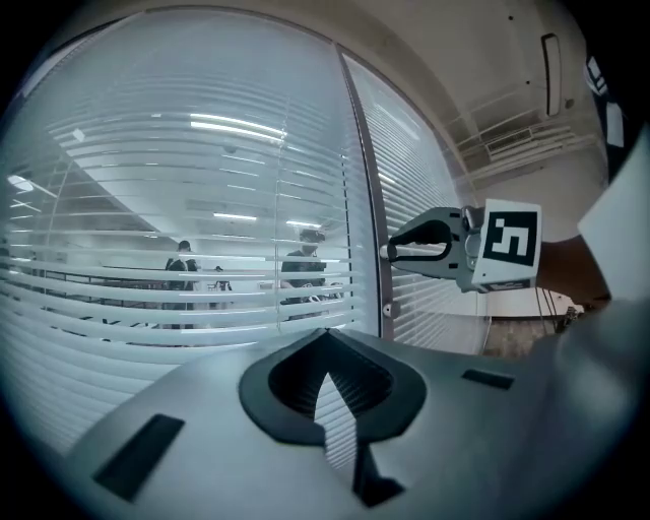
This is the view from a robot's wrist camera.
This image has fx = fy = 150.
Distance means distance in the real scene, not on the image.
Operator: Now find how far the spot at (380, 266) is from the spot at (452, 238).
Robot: Close to 11.6 cm.
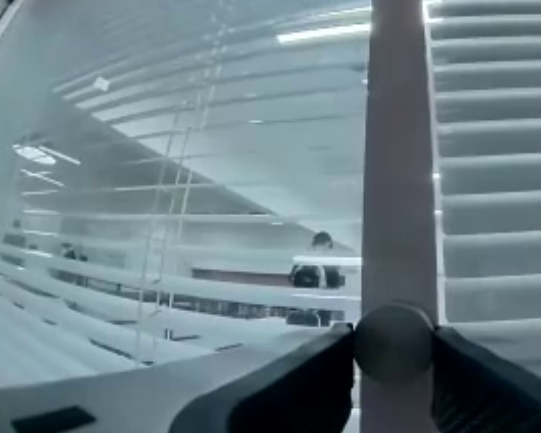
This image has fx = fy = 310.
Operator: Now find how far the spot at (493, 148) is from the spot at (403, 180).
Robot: Close to 4.6 cm.
